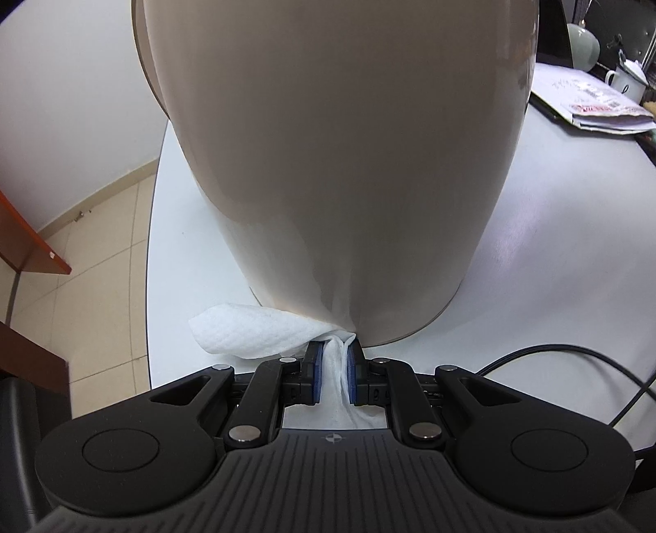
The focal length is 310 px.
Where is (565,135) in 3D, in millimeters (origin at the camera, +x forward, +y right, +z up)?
(307, 315, 191)

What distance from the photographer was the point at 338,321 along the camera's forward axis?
0.144m

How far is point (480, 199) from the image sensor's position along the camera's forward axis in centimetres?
10.4

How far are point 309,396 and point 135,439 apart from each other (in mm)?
60

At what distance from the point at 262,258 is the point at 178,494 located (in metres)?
0.095

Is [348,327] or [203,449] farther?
[348,327]

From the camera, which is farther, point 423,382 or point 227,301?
point 227,301

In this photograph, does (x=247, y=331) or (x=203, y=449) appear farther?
(x=247, y=331)

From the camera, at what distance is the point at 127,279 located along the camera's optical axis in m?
1.210

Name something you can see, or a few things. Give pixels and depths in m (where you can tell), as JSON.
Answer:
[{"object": "beige container", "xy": [340, 164]}, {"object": "white paper towel", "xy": [254, 331], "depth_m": 0.141}, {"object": "black cable", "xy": [575, 348]}]

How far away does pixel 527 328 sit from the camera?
0.177 metres

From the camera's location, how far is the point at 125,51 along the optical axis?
3.158 feet

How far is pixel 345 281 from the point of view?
0.400ft

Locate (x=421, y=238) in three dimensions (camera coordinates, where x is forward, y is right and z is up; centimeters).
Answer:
(10.7, 3.0, 1.3)

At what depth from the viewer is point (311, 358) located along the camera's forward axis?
11.7cm

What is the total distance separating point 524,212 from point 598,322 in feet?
0.380

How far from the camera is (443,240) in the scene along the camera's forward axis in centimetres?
11.3
